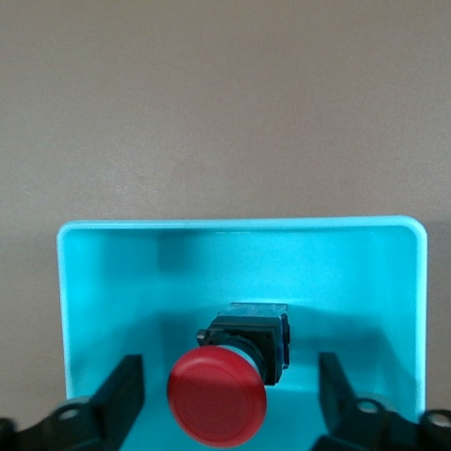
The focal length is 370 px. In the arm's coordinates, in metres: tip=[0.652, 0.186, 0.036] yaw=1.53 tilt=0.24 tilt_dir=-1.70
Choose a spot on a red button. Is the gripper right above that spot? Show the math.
Red button: at (216, 397)
Spot straight below the gripper: (231, 367)
Gap right in the picture ≈ 0.005 m (measured in the arm's xy plane; from this camera angle, the point appears left of the landing spot)
Gap up in the picture ≈ 0.004 m
Picture right, in the arm's axes = (cos(yaw), sin(yaw)) = (cos(1.53), sin(1.53)) = (0.041, 0.999)
Picture up, in the arm's axes = (-sin(yaw), cos(yaw)) = (-0.999, 0.041)
Move = gap right · picture right + gap up · picture up = 0.005 · (0.041, 0.999) + 0.004 · (-0.999, 0.041) = (-0.004, 0.005) m
Target = tip + move = (0.652, 0.186) + (-0.004, 0.005) = (0.648, 0.191) m
Length of the move = √((-0.004)² + 0.005²) = 0.006 m
Lined up (within 0.02 m)? 0.006 < 0.02, so yes
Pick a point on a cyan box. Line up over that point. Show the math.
Cyan box: at (234, 226)
Spot straight below the gripper: (231, 367)
Gap right in the picture ≈ 0.009 m
Gap up in the picture ≈ 0.064 m
Picture right, in the arm's axes = (cos(yaw), sin(yaw)) = (cos(1.53), sin(1.53)) = (0.041, 0.999)
Picture up, in the arm's axes = (-sin(yaw), cos(yaw)) = (-0.999, 0.041)
Move = gap right · picture right + gap up · picture up = 0.009 · (0.041, 0.999) + 0.064 · (-0.999, 0.041) = (-0.064, 0.012) m
Target = tip + move = (0.652, 0.186) + (-0.064, 0.012) = (0.588, 0.198) m
Length of the move = √((-0.064)² + 0.012²) = 0.065 m
Lined up before moving (within 0.02 m)? 0.065 ≥ 0.02, so no
